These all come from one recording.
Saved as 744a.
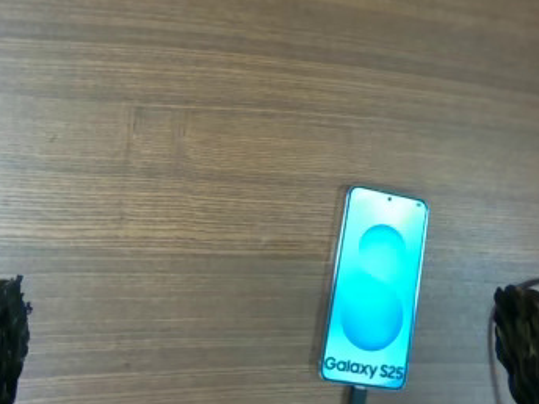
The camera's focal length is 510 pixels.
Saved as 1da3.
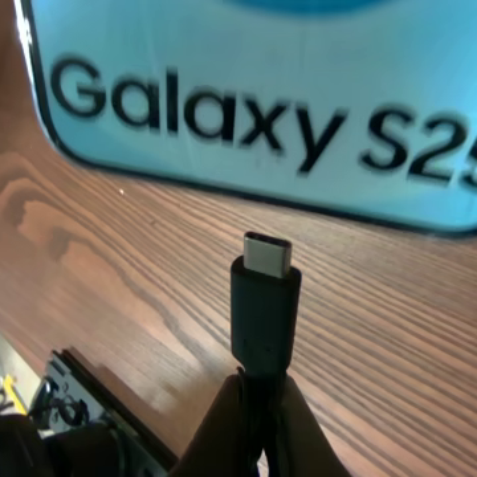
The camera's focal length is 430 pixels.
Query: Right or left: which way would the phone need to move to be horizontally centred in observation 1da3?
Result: left
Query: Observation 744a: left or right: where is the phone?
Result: right
